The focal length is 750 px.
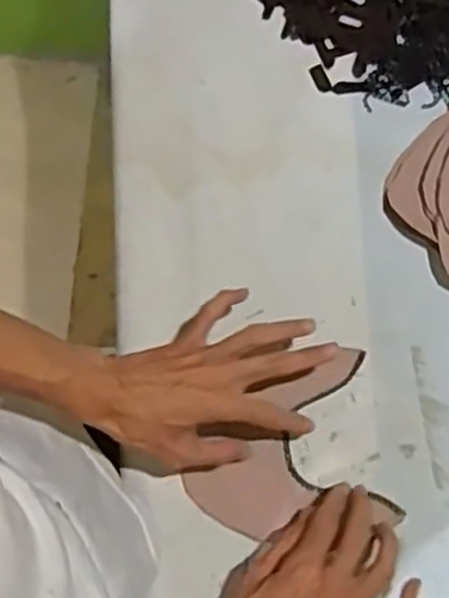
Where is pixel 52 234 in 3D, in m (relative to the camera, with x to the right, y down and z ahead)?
(-0.346, -0.136, 1.625)

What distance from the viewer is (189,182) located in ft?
2.28

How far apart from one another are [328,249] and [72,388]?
0.26m

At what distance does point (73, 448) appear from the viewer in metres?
0.59

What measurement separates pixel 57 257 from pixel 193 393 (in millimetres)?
1112

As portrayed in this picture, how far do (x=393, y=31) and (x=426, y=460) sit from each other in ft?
1.32

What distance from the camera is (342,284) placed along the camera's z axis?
66.2cm

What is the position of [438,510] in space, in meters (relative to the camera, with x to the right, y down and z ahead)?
(0.180, 0.176, 0.612)

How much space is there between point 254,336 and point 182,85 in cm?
26.6

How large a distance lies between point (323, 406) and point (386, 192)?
7.93 inches

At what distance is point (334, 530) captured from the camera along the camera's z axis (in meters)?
0.56

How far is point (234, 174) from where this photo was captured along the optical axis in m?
0.70

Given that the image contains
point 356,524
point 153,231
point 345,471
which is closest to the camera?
point 356,524

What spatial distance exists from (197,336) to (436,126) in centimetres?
29.6

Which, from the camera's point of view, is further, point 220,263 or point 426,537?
point 220,263

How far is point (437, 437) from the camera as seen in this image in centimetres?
62.6

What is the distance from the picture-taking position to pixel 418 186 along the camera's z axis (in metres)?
0.66

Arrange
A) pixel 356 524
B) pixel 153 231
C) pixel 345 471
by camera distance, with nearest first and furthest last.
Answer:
pixel 356 524 → pixel 345 471 → pixel 153 231

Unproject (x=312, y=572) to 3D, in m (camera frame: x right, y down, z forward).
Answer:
(0.064, 0.193, 0.533)

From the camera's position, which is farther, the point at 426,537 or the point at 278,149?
the point at 278,149

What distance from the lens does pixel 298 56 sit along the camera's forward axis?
713mm

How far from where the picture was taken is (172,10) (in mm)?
722
